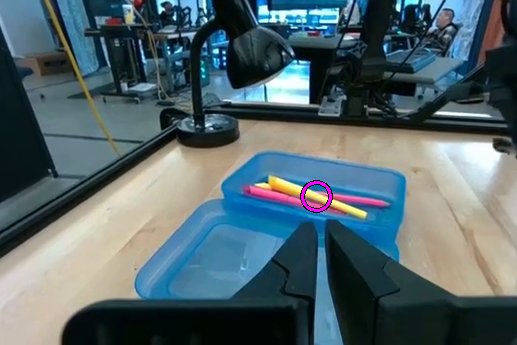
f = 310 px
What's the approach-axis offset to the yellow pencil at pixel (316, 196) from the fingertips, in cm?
27.3 centimeters
